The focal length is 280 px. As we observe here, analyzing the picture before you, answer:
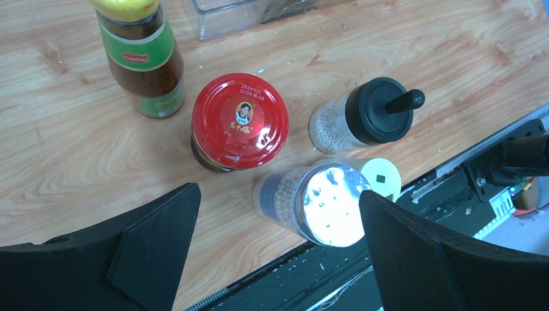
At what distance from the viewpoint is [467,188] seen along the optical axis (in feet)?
1.403

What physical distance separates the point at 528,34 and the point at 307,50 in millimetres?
449

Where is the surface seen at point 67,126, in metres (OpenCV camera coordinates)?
(-0.208, -0.032, 0.270)

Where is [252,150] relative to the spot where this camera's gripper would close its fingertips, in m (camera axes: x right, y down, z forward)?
(-0.017, -0.024, 0.037)

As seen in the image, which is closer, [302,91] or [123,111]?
[123,111]

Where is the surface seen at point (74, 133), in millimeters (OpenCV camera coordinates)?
(-201, -24, 272)

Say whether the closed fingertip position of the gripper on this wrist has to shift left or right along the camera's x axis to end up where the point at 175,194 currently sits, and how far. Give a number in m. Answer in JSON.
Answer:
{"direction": "left", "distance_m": 0.046}

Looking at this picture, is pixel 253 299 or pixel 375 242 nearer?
pixel 375 242

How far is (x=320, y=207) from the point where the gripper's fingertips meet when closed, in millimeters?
47

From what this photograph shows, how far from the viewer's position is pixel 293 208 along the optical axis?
193 millimetres

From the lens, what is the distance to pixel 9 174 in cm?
25.4

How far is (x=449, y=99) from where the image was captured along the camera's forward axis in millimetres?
430

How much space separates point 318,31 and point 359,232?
0.915ft

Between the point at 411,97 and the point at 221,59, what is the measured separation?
0.211 metres

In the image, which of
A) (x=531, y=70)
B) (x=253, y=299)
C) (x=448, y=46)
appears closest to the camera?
(x=253, y=299)

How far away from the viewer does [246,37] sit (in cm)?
33.5

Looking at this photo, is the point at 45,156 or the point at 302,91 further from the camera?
the point at 302,91

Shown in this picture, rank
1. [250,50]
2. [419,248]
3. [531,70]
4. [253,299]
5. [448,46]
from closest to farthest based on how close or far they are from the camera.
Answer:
[419,248] → [253,299] → [250,50] → [448,46] → [531,70]

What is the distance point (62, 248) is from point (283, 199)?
16.5 centimetres

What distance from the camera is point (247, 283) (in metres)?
0.317

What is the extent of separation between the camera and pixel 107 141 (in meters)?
0.280

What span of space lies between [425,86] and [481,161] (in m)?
0.149

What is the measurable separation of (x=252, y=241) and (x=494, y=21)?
1.792ft

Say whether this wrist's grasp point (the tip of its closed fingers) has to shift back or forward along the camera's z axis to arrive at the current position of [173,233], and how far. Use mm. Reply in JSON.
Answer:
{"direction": "back", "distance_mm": 34}

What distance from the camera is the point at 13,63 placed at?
0.261 meters

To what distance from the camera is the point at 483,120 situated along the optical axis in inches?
17.71

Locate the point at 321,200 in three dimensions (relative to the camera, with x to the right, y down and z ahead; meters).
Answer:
(0.028, 0.028, 0.185)
